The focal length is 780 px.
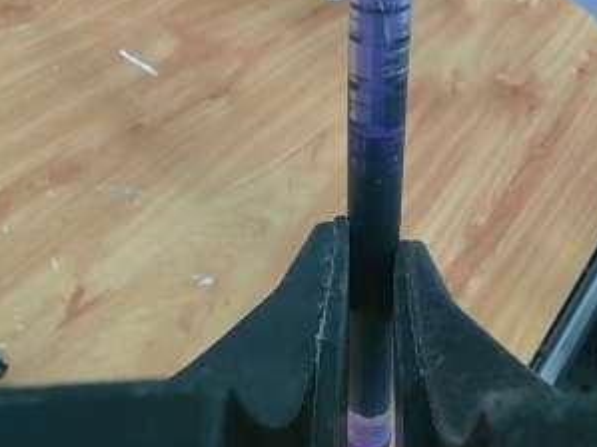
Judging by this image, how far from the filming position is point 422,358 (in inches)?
3.45

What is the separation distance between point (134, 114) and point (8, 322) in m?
0.14

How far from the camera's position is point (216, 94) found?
0.48 meters

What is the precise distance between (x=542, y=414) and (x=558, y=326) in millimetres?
486

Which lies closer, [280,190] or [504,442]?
[504,442]

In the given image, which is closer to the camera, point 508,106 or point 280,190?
point 280,190

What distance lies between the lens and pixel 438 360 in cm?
8.6

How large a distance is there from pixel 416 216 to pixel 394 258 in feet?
1.20

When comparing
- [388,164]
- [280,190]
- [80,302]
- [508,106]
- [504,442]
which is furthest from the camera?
[508,106]

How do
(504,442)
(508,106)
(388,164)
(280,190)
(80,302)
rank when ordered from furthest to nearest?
(508,106)
(280,190)
(80,302)
(388,164)
(504,442)

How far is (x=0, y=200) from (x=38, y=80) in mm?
79

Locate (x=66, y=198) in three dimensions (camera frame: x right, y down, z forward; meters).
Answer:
(-0.118, -0.014, 0.415)

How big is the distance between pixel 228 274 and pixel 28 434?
39.1 centimetres

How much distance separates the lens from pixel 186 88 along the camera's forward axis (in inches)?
18.71

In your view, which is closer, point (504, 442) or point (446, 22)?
point (504, 442)

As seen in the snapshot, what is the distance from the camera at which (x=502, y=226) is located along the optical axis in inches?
20.07

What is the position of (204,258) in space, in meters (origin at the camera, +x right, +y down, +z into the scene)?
(-0.049, 0.018, 0.426)

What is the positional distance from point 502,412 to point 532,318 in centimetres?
47.0

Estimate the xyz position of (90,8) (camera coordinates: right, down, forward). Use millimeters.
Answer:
(-126, -131, 479)

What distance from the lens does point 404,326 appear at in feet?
0.33

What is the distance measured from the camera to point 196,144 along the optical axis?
1.505 feet

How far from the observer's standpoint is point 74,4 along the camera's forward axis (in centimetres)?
47.7

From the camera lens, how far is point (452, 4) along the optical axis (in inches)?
23.89
